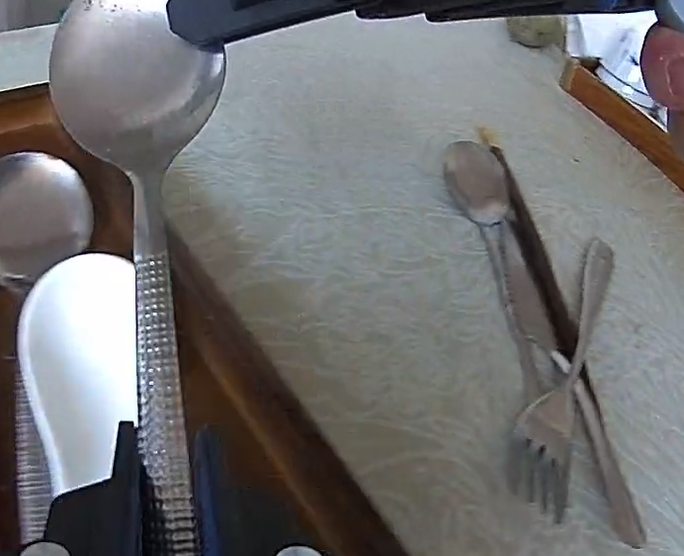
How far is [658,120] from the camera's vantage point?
48.6cm

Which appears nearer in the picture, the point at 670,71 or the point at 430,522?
the point at 670,71

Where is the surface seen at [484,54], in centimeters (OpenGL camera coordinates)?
(13.5, 19.2, -50.4)

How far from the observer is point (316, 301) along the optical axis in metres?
0.232

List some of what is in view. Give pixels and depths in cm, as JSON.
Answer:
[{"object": "dark chopstick", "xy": [533, 254], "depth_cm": 29.1}, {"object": "pale patterned table", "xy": [371, 264], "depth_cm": 25.5}, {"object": "white ceramic spoon", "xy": [80, 364], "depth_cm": 15.0}, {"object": "small spoon", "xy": [472, 192], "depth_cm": 30.2}, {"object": "steel spoon", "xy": [139, 66], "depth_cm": 13.8}, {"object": "knife", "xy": [608, 473], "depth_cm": 21.1}]

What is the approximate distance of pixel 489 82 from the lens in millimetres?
453

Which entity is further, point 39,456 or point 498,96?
point 498,96

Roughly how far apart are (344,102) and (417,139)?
5.0 cm

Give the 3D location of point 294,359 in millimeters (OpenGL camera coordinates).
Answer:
(-16, -28, -208)

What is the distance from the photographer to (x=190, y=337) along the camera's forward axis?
18.2cm

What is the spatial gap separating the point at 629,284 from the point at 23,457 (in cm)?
29.7

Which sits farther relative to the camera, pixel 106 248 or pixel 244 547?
pixel 106 248

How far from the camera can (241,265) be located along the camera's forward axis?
23.5 cm

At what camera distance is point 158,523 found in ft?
0.319

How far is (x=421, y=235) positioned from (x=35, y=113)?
187mm

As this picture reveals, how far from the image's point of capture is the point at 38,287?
0.156m

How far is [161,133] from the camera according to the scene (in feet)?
0.474

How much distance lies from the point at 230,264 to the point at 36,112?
4.67 inches
